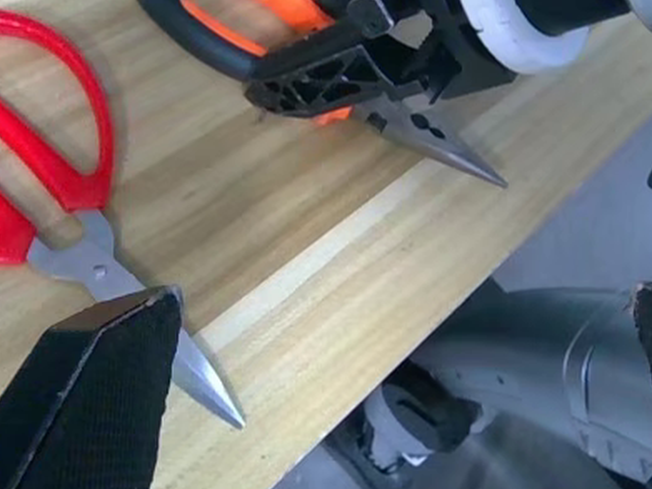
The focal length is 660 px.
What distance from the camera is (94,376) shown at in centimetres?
7.3

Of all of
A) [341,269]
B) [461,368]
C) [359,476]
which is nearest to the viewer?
[341,269]

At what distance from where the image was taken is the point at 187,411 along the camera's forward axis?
0.697 feet

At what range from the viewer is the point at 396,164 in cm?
27.4

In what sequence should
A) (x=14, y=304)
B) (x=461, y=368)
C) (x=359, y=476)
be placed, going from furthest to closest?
1. (x=359, y=476)
2. (x=461, y=368)
3. (x=14, y=304)

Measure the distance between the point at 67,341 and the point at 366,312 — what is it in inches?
6.98

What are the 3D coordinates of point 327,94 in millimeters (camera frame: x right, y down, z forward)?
(1, -50, 220)

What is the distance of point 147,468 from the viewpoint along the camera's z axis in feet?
0.288

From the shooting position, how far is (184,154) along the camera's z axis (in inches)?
9.62

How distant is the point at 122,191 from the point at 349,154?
91 millimetres

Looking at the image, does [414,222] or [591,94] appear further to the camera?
[591,94]

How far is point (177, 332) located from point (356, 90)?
12.7 centimetres

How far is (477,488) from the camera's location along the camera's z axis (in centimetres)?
94.0

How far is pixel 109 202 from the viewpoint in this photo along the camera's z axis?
0.228 m

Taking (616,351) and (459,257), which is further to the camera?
(616,351)

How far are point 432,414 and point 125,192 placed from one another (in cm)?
34.0

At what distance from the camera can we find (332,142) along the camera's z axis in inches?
10.54

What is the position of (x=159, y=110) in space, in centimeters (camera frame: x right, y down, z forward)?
(-6.2, -5.0, 24.7)

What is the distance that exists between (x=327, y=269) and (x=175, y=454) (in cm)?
8.5

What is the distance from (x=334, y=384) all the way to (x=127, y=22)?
0.160 metres

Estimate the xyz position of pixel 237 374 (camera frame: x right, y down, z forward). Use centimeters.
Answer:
(-3.0, 4.4, 22.2)

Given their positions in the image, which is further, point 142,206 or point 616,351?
point 616,351

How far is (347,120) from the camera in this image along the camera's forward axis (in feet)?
0.899
